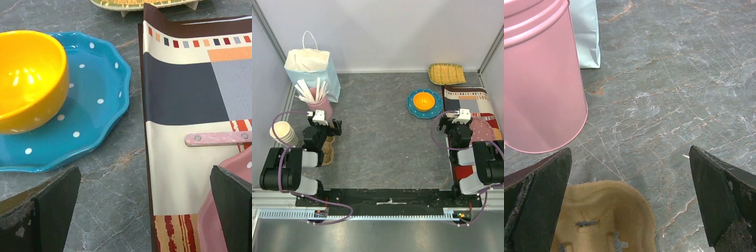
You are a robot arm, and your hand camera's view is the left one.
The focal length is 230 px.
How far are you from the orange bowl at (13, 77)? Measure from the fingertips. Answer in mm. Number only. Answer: 184
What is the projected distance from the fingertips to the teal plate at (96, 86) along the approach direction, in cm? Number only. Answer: 14.2
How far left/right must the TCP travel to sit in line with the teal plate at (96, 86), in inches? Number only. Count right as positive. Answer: -2.2
